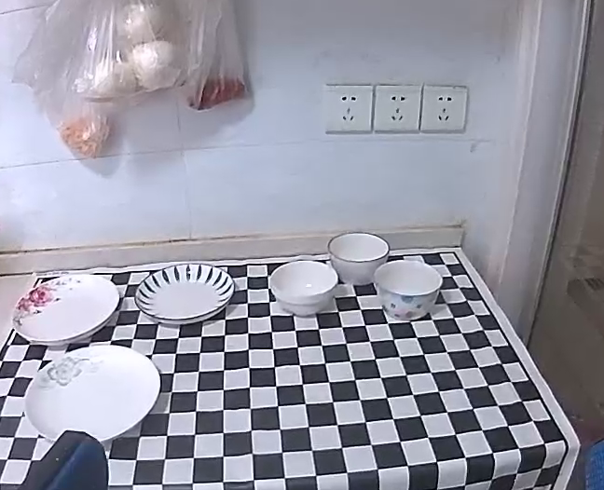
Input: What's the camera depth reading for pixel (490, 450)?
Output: Relative to the camera, pixel (490, 450) sits at a depth of 695 millimeters.
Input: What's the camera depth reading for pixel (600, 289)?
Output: Relative to the camera, pixel (600, 289) sits at a depth of 820 millimeters.
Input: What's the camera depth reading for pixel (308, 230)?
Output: Relative to the camera, pixel (308, 230) sits at a depth of 1135 millimeters.
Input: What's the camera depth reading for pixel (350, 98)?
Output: Relative to the camera, pixel (350, 98) sits at a depth of 1005 millimeters.
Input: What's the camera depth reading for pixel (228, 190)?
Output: Relative to the camera, pixel (228, 190) sits at a depth of 1079 millimeters.
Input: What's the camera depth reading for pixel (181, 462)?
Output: Relative to the camera, pixel (181, 462) sits at a depth of 693 millimeters.
